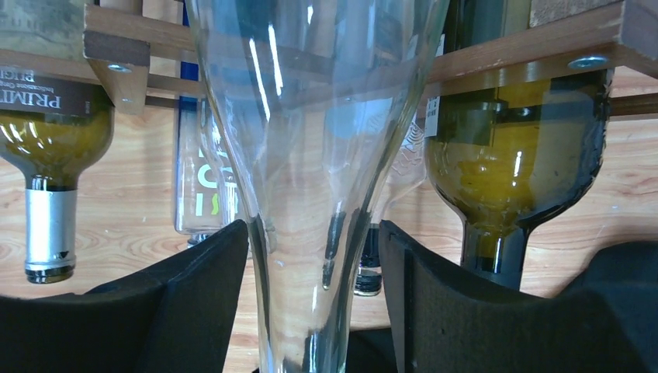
Query: Looking at a transparency of this image from the side where it reads correctly, is the wine rack seen at x=586, y=35 to the right or left?
Result: right
Query: If you faced the camera, which of your ears, left or right, would be farther from the bottle seen at x=514, y=141?
Result: right
Query: Were the photo reflected across its horizontal midline, where would the bottle seen at x=514, y=141 end up, right or left?
Result: right
